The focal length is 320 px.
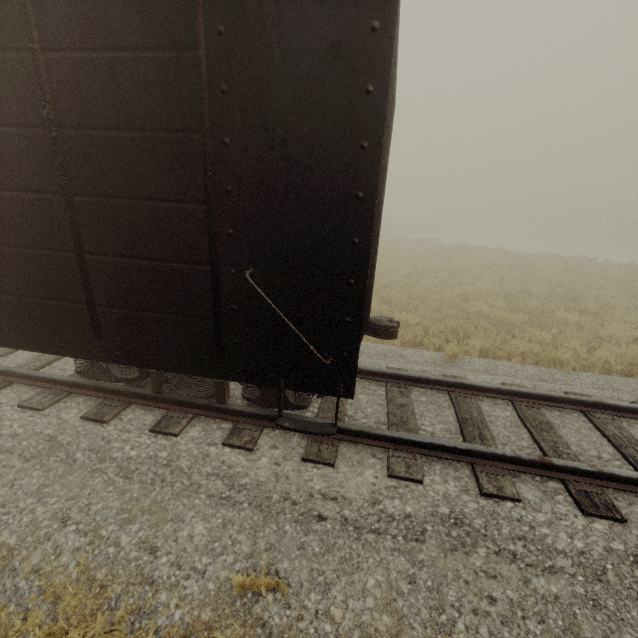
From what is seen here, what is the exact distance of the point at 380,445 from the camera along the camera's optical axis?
13.0 ft

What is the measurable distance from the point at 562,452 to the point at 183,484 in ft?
15.1

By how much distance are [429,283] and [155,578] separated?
12.0 metres

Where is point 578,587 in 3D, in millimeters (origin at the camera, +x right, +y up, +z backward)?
(2270, -2349, -2789)

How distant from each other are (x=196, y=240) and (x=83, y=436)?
10.1ft

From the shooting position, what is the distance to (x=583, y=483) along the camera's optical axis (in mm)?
3574

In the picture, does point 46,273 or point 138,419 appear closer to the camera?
point 46,273

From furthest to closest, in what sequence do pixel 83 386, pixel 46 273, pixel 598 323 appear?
pixel 598 323
pixel 83 386
pixel 46 273

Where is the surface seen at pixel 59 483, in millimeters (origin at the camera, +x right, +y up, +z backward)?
(-2816, -1789, -3459)

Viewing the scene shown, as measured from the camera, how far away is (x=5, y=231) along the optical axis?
3.04 metres

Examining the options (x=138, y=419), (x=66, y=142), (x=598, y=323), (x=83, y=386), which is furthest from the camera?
(x=598, y=323)

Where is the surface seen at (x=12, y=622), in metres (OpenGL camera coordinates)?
(-2.35, -2.33, -2.45)

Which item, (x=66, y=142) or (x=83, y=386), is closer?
(x=66, y=142)

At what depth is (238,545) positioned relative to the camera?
9.71 ft

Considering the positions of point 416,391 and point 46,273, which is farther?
point 416,391

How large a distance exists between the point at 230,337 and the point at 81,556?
2.22 m

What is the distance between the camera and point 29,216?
116 inches

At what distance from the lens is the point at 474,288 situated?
12172mm

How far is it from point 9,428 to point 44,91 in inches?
155

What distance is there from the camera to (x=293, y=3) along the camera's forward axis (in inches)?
81.1

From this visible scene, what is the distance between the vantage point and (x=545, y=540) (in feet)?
10.0

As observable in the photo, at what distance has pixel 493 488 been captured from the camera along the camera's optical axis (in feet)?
11.3
